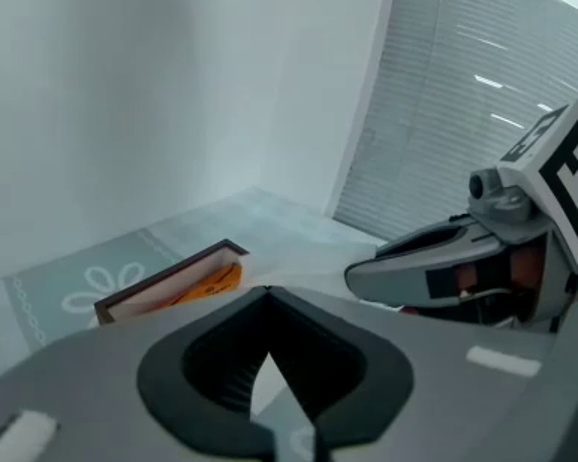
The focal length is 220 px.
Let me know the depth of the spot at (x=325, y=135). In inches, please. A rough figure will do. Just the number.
26
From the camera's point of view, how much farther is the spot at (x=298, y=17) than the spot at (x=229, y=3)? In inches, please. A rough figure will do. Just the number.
8
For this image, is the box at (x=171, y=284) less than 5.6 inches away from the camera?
no
